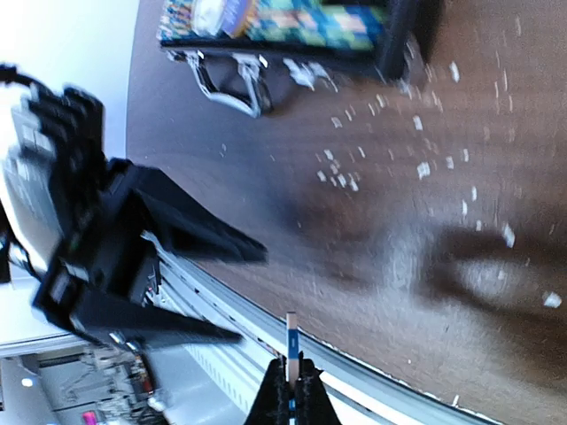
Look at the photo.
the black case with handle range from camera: 4 in
